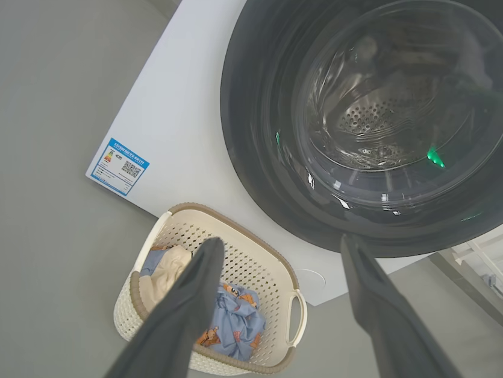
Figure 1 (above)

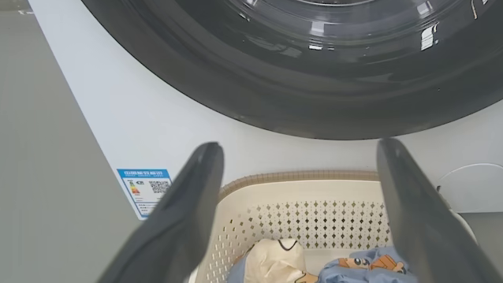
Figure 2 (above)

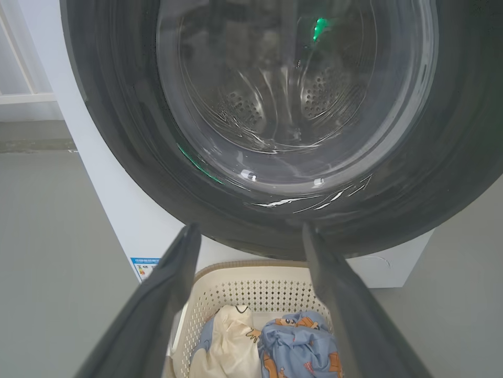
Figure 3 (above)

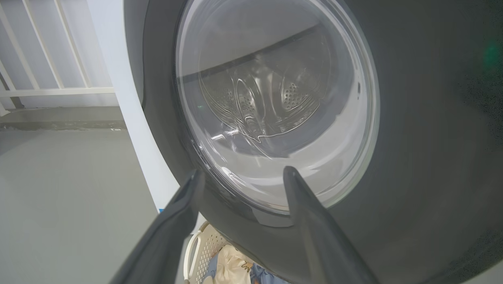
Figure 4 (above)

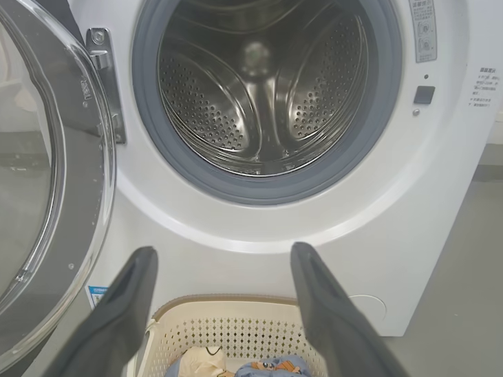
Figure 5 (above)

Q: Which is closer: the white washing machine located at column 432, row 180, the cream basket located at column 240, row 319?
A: Going with the white washing machine.
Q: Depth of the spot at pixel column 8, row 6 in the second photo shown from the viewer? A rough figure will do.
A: About 1156 millimeters.
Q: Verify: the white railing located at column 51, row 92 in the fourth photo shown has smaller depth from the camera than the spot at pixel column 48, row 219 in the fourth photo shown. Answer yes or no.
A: No.
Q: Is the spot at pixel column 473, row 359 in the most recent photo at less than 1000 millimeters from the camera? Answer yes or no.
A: Yes.
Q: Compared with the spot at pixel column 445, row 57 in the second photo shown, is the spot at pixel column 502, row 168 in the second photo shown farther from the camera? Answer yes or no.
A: Yes.
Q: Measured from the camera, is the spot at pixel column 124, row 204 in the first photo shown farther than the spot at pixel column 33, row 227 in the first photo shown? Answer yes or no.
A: Yes.
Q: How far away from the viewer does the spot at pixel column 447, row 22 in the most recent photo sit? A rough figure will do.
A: It's roughly 393 millimeters from the lens.
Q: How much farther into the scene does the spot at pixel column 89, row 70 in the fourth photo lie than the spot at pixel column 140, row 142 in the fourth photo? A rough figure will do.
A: Depth difference is 600 millimeters.
